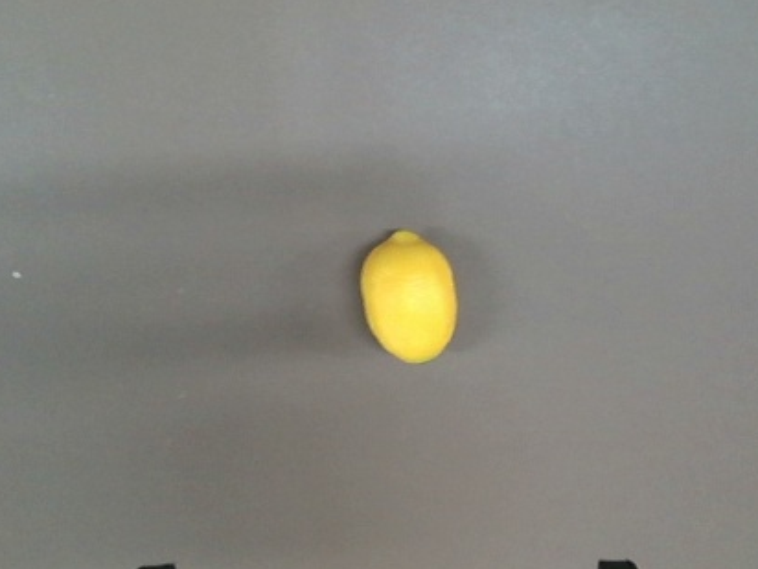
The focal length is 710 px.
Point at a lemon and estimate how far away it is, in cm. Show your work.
Position in the image: (407, 280)
Edge pixels: (398, 230), (420, 361)
Apparent size = sqrt((420 - 398)^2 + (361 - 230)^2) = 133 px
Physical size: about 8.9 cm
Distance from the camera = focal length * physical size / apparent size = 710 * 8.9 / 133 = 47.5 cm
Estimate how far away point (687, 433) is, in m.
0.552
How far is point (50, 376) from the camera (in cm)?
52.9
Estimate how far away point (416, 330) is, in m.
0.471
